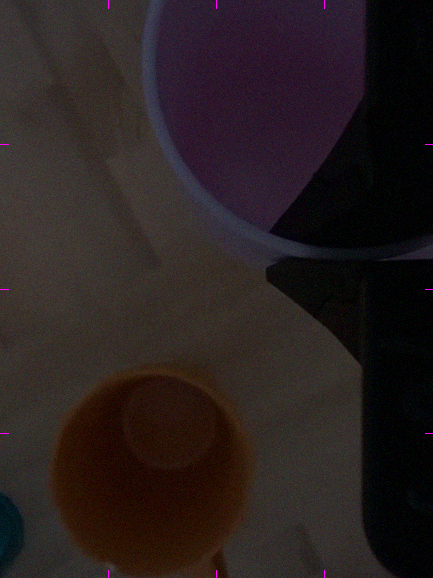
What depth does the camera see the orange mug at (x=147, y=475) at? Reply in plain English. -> Seen from the camera, the orange mug at (x=147, y=475) lies at a depth of 9.7 inches.
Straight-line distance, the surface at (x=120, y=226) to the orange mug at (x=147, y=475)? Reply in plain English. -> The segment joining the surface at (x=120, y=226) and the orange mug at (x=147, y=475) has a length of 7.3 inches.
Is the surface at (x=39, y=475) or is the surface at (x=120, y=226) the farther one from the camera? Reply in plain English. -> Of the pair the surface at (x=39, y=475) and the surface at (x=120, y=226), the one farther out is the surface at (x=120, y=226).
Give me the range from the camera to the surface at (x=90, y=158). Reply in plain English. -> Looking through the camera, the surface at (x=90, y=158) is about 12.5 inches away.
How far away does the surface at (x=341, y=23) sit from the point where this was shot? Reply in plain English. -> The surface at (x=341, y=23) lies at roughly 4.7 inches from the camera.
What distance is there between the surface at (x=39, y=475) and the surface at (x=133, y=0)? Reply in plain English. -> In the real scene, the surface at (x=39, y=475) and the surface at (x=133, y=0) are separated by 15.0 inches, point to point.
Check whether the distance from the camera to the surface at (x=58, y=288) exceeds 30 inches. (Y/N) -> N
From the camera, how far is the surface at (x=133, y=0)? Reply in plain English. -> The surface at (x=133, y=0) lies at roughly 13.2 inches from the camera.
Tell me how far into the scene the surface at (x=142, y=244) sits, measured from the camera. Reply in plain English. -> Relative to the camera, the surface at (x=142, y=244) sits at a depth of 12.3 inches.
